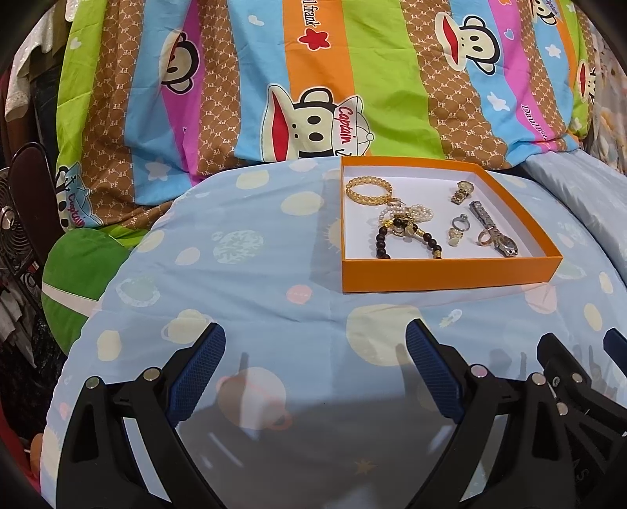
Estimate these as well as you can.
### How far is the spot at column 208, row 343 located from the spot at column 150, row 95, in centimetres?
54.0cm.

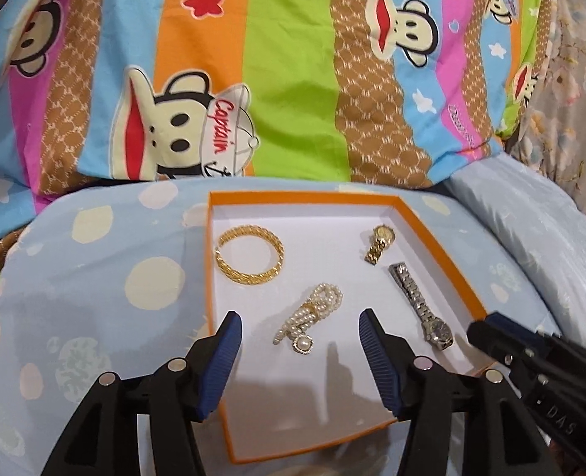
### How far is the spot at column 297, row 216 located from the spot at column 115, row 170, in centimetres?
26.6cm.

